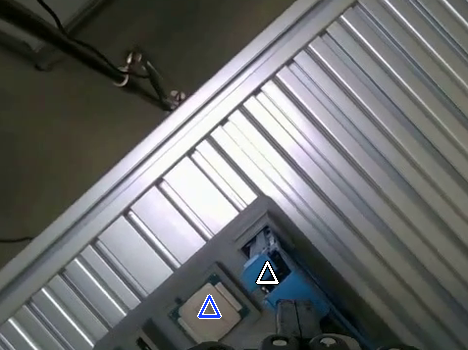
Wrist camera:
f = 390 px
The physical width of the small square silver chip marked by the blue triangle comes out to 5.0 centimeters.
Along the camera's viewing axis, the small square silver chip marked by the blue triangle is 31.6 centimeters out.
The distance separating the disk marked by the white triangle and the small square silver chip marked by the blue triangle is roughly 16.1 centimeters.
